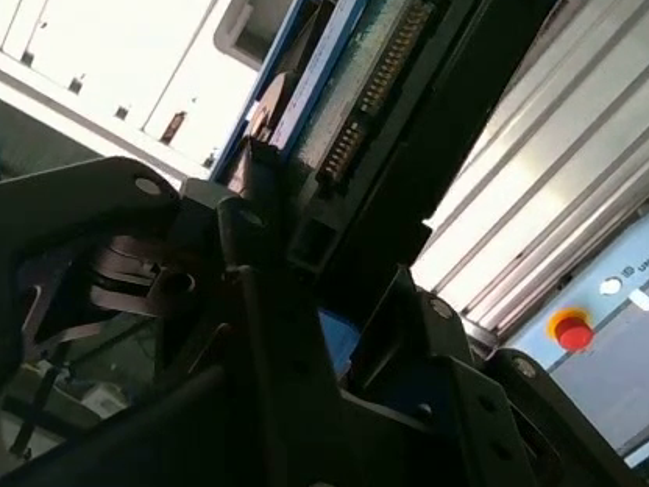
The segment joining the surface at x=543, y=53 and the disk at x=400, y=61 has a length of 40.1 cm.
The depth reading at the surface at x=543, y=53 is 47.6 cm.
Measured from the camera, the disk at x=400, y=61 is 11.9 cm away.
